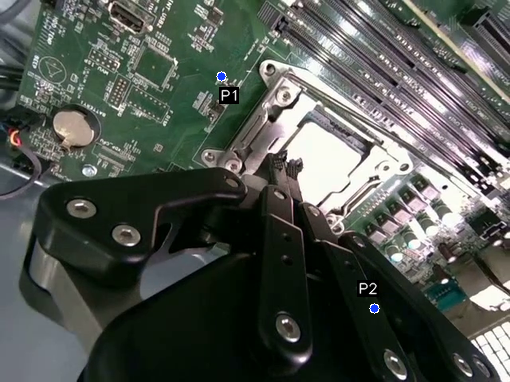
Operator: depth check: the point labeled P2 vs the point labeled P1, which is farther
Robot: point labeled P1
